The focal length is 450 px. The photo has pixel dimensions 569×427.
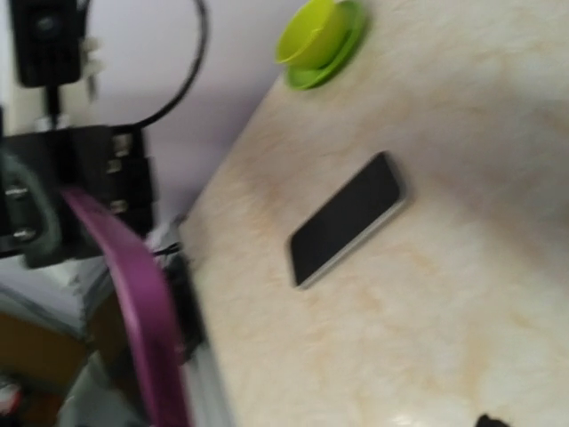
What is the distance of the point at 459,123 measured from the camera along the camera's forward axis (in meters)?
0.36

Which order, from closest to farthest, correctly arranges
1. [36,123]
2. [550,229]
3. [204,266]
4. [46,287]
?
1. [36,123]
2. [550,229]
3. [204,266]
4. [46,287]

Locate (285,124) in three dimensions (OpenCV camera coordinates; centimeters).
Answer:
(0.8, -12.1, 61.4)

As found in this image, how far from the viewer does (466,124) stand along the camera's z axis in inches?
13.83

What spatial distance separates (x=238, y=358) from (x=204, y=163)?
40.8cm

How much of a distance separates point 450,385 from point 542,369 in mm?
62

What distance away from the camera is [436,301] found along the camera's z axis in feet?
1.00

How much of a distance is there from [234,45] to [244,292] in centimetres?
41.4

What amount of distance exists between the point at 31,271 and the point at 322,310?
24.01 inches

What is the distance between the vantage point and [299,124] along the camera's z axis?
22.92 inches

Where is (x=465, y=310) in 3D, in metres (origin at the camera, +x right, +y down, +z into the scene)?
(0.122, 0.064, 0.284)

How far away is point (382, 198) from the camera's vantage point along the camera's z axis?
37.8cm

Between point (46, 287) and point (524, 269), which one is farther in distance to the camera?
point (46, 287)

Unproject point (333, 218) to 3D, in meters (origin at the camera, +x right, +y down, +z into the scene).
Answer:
(0.050, 0.004, 0.423)

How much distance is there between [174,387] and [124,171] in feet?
0.62

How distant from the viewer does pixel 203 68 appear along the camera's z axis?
27.94 inches

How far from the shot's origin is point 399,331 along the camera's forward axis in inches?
12.58

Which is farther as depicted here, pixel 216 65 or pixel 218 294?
pixel 216 65

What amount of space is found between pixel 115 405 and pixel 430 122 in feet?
2.04

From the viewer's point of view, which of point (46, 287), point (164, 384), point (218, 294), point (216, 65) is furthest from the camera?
point (46, 287)

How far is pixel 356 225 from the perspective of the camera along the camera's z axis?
0.39 metres

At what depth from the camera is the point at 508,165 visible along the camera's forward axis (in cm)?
30.3

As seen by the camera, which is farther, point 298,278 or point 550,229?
point 298,278
